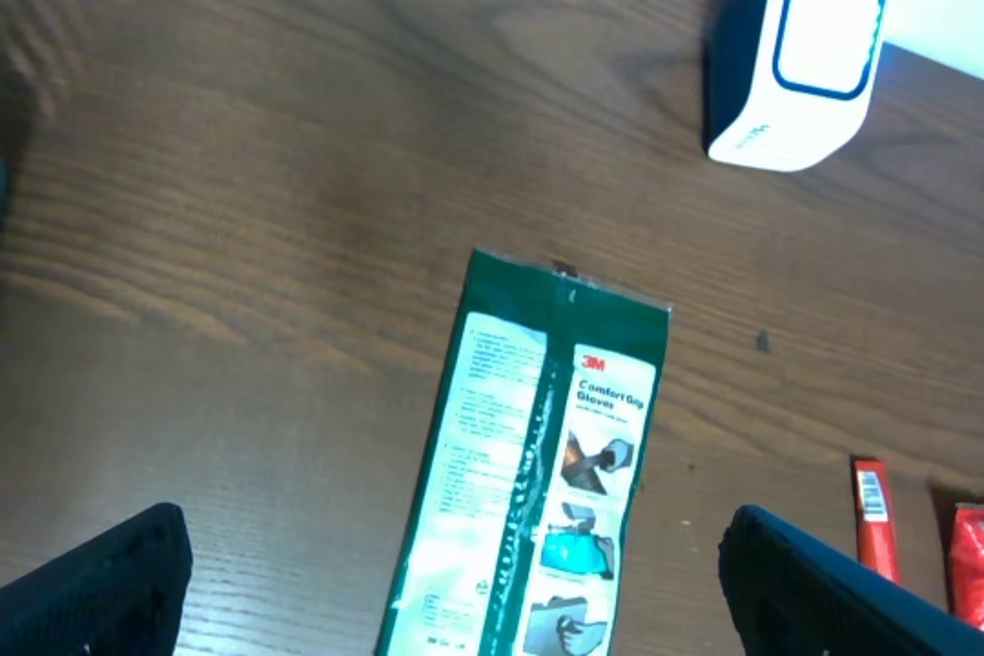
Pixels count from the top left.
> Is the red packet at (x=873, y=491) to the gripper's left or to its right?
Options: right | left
right
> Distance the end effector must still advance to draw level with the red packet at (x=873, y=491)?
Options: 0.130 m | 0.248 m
0.248 m
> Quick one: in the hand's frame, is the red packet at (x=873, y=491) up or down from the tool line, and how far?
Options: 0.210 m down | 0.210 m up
0.210 m down
